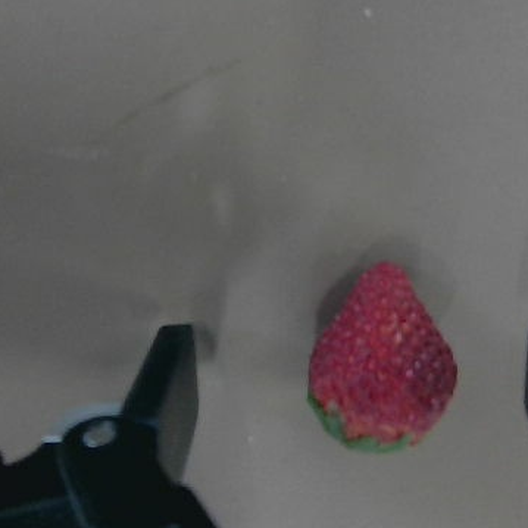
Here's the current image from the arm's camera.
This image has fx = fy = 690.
[request] Measure the width of the strawberry at pixel [383, 366] from the image. (in millimetres)
[reply] roughly 29 mm
[request] Quick one: depth of the strawberry at pixel [383, 366] (millimetres)?
[reply] roughly 138 mm
